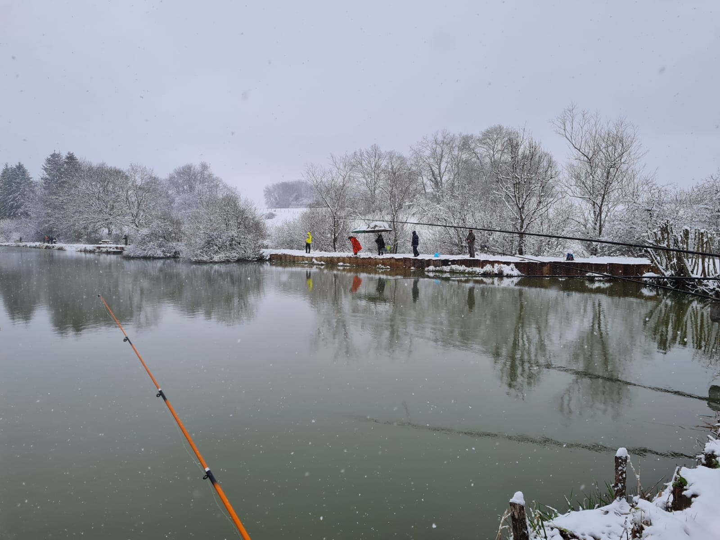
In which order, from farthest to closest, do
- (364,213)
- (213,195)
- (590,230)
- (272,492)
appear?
(213,195), (364,213), (590,230), (272,492)

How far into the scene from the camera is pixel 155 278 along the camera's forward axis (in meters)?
17.9

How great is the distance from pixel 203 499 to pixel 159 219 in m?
35.1

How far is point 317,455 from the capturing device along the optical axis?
3930 mm

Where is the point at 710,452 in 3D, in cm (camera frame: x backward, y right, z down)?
(-287, 249, 130)

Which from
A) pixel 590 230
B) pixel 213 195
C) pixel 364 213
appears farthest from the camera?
pixel 213 195

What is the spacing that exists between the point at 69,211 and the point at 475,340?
54437mm

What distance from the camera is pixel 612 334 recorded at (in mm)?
8211

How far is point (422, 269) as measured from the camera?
827 inches

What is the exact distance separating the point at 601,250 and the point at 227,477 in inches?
987

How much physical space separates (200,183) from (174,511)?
7063cm

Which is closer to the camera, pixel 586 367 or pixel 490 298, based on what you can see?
pixel 586 367

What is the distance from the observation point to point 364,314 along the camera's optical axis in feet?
33.5

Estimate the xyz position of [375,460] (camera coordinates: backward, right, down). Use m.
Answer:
(-3.87, 0.14, 1.83)

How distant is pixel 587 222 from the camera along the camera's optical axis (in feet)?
80.1

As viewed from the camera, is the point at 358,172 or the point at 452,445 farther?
the point at 358,172

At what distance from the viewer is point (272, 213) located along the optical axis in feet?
178

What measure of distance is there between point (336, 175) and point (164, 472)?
29.1 m

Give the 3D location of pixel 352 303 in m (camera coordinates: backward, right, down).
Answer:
(-11.91, -0.23, 0.98)

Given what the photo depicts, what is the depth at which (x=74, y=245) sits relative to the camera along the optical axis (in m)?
44.0

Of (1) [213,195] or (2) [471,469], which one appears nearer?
(2) [471,469]

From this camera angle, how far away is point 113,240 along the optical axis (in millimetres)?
47688

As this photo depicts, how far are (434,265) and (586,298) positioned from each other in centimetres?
908
